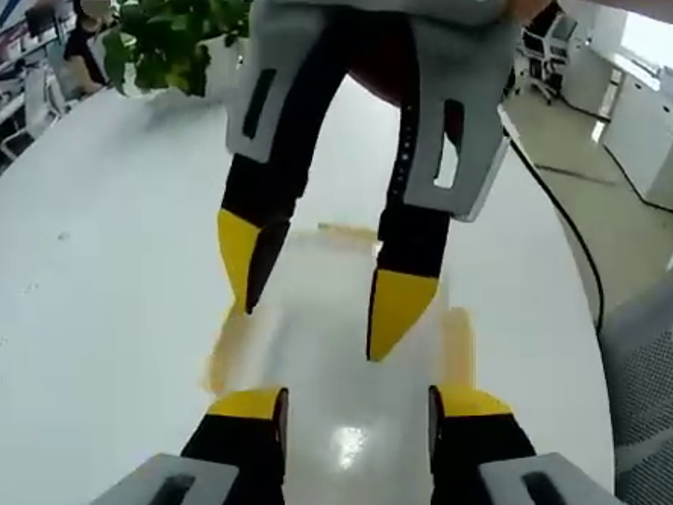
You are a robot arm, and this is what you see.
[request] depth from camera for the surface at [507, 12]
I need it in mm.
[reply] 64 mm
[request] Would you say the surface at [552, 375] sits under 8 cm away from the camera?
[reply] No
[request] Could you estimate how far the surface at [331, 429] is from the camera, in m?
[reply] 0.189 m
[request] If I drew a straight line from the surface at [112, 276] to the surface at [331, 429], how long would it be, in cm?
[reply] 26.4 cm
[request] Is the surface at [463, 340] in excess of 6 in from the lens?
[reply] Yes
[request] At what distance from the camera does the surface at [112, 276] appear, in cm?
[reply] 27.9 cm
